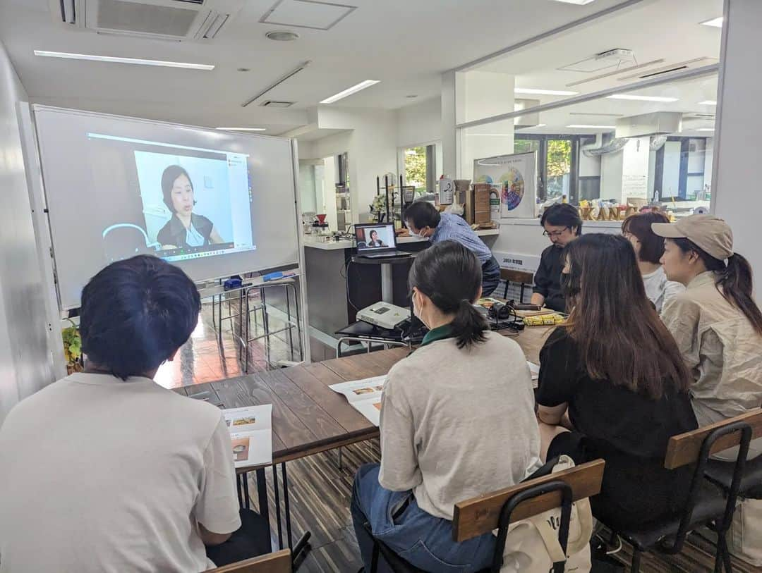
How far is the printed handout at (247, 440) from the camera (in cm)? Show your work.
Opposite edges: (247, 406), (247, 467)
Physical size ≈ 17.0 cm
Size in pixels = 467 − 406 = 61 px
Focal length ≈ 500 px
Distance = focal length × physical size / size in pixels = 500 × 17.0 / 61 = 139.3 cm
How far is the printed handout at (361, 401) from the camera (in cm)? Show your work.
Opposite edges: (328, 386), (383, 386)
Physical size ≈ 17.9 cm
Size in pixels = 383 − 328 = 55 px
Distance = focal length × physical size / size in pixels = 500 × 17.9 / 55 = 162.7 cm
